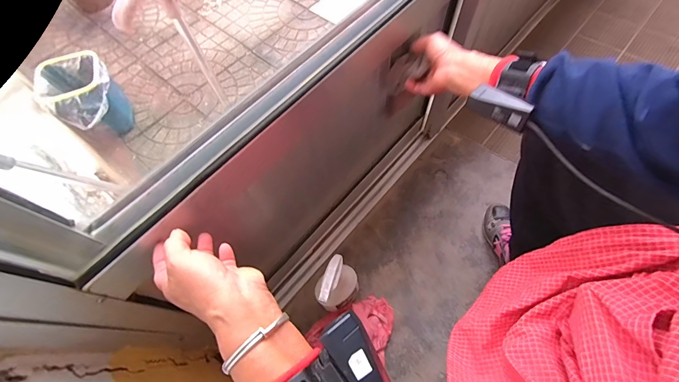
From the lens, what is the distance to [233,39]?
161.7 centimetres

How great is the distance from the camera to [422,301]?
73.2 centimetres

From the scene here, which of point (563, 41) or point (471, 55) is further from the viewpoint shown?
point (563, 41)

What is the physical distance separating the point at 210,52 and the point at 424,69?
4.407ft

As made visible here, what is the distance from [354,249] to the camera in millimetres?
800

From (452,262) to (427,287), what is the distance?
88 mm

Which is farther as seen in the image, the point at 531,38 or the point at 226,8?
the point at 226,8

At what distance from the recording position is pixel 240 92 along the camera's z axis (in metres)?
1.43

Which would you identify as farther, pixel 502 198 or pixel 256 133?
pixel 502 198

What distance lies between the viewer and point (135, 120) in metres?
1.42

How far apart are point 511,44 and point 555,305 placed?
1.03 metres

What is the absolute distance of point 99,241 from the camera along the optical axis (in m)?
0.33

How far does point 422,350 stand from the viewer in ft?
2.27

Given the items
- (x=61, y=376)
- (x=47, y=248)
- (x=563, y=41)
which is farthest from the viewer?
(x=563, y=41)

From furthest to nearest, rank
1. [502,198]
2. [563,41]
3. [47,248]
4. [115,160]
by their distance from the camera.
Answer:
1. [115,160]
2. [563,41]
3. [502,198]
4. [47,248]

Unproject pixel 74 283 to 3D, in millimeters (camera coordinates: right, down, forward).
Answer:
(-246, 86, 305)

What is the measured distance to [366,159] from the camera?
32.13 inches

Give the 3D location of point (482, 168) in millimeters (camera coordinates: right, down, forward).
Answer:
(376, -60, 864)

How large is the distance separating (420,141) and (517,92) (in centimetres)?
53.8

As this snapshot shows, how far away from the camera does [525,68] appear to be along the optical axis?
1.241 ft

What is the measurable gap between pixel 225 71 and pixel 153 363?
133.3 centimetres

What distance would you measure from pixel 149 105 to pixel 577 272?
1604 millimetres

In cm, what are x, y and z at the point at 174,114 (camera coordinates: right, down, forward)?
(-71.1, -33.0, 141.4)
